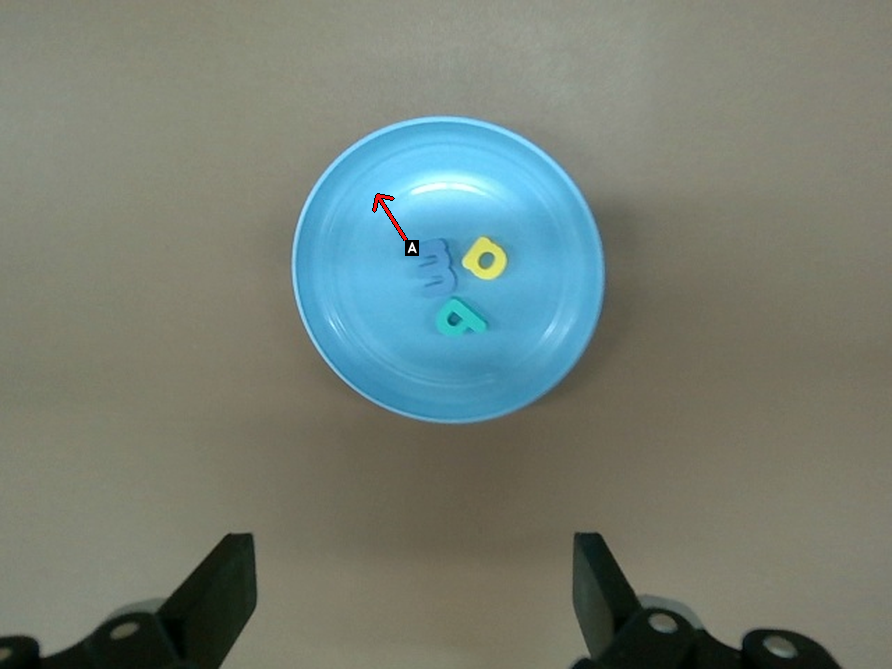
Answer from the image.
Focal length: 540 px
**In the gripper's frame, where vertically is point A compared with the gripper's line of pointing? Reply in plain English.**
Estimate: 5.4 in up.

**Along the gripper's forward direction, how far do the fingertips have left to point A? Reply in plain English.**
Estimated 7.5 in.

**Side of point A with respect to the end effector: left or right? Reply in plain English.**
Hmm, left.

